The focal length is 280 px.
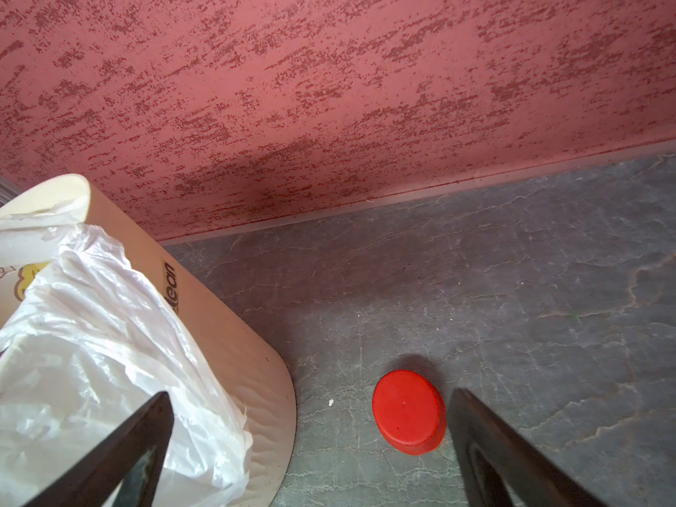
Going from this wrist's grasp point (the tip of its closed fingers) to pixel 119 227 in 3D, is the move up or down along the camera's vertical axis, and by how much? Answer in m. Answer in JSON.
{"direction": "up", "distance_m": 0.065}

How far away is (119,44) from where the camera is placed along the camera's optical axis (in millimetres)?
325

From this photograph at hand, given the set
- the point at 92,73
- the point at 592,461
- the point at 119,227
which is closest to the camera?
the point at 119,227

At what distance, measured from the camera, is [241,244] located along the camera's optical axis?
54.2cm

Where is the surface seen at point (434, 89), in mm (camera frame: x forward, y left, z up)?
(358, -115, 187)

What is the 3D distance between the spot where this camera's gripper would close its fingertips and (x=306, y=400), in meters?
0.28

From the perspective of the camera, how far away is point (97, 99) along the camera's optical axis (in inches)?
15.11

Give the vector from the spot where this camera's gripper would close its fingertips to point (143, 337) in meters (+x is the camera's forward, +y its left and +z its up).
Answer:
(0.018, 0.073, 0.015)

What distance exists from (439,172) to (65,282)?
1.501 feet

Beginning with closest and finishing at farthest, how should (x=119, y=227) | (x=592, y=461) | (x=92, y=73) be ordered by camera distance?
(x=119, y=227) → (x=592, y=461) → (x=92, y=73)

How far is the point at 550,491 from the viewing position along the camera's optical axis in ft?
0.22

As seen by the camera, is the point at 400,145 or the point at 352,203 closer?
the point at 400,145

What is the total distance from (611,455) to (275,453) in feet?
0.94

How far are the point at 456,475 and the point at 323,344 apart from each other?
0.598 ft

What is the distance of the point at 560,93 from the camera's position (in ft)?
1.18

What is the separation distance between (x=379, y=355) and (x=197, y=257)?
42.2 centimetres

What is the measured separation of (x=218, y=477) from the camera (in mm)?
129

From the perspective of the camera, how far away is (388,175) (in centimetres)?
46.8

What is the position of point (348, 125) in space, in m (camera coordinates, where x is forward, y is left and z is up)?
(0.400, -0.013, 0.167)

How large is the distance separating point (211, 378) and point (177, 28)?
37.8 centimetres

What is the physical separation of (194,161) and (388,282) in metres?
0.38

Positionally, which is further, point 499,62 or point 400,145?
point 400,145

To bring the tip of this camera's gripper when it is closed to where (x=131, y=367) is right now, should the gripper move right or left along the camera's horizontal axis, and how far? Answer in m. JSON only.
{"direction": "left", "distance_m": 0.073}

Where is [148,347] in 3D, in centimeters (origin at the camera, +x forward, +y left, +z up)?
(11.3, 8.0, -3.7)

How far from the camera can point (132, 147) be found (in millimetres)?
452

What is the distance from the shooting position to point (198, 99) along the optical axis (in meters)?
0.38
